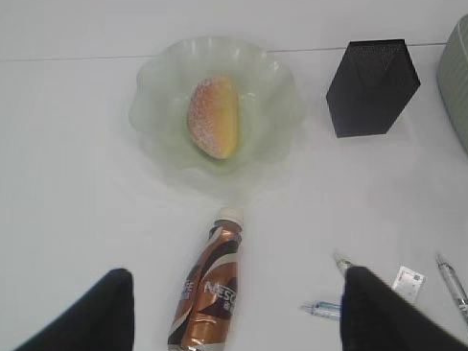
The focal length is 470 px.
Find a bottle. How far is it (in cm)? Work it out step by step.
Pixel: (209, 293)
Endpoints: (185, 281), (236, 295)
Size in pixels = sqrt((236 - 185)**2 + (295 - 281)**2) = 53 px
Physical size ~ 5.5 cm
Distance = focal length * physical size / size in pixels = 470 * 5.5 / 53 = 48.8 cm
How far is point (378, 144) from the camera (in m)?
0.643
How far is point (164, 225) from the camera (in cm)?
56.7
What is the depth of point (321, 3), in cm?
75.8
